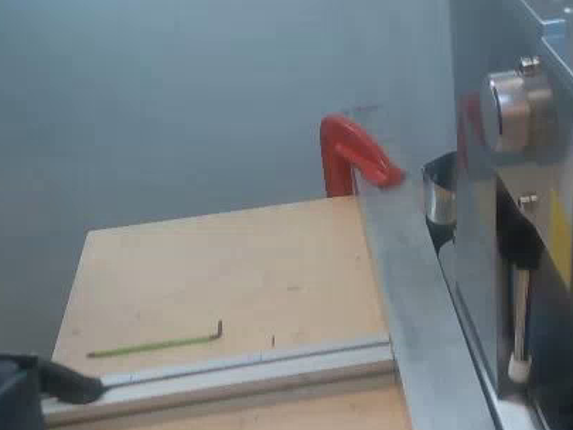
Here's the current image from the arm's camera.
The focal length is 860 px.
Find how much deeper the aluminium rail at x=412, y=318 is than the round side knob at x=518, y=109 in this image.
About 9.3 inches.

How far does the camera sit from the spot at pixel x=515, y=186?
Its depth is about 17.2 inches.

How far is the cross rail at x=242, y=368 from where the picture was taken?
Around 25.3 inches.

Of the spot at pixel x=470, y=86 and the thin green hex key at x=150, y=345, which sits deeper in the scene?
It would be the thin green hex key at x=150, y=345.

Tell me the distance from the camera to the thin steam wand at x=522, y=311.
The thin steam wand at x=522, y=311 sits about 19.6 inches away.

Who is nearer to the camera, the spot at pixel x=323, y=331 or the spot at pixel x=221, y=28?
The spot at pixel x=323, y=331 is closer.

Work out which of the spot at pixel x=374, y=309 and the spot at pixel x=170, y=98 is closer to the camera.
The spot at pixel x=374, y=309 is closer to the camera.

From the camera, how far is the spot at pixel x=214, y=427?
About 24.9 inches.

